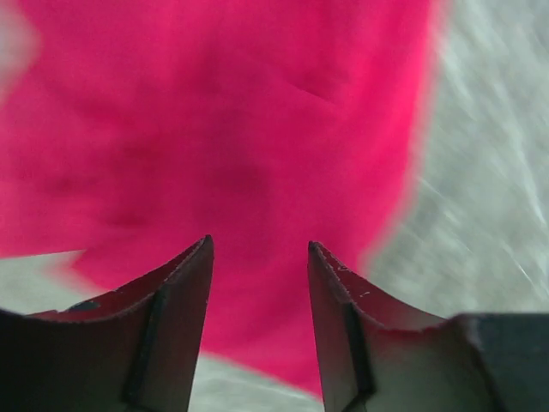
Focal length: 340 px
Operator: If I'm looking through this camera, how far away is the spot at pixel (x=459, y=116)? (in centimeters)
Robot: Roughly 22.9cm from the viewpoint.
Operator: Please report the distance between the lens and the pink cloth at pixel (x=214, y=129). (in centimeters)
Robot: The camera is 19.5cm from the pink cloth at pixel (x=214, y=129).
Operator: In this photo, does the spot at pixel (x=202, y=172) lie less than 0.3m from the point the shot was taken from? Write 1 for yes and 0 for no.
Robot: 1
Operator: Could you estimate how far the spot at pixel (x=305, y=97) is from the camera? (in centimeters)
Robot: Looks like 20.0cm.
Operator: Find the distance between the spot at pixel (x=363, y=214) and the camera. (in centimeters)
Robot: It's about 22.5cm away.
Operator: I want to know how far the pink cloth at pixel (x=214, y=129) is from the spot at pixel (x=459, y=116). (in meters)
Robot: Roughly 0.166m in a straight line.
